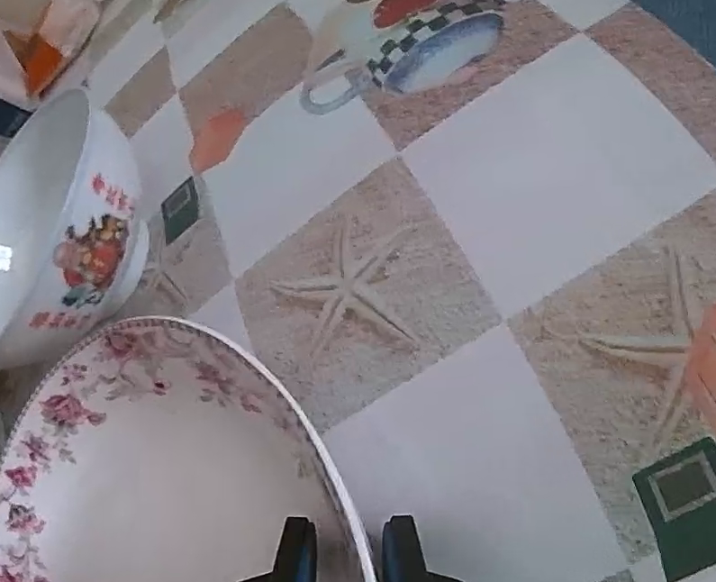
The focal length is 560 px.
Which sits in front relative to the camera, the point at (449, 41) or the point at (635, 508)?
point at (635, 508)
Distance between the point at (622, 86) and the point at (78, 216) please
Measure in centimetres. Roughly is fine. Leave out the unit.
16
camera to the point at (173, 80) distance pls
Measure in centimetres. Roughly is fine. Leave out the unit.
25
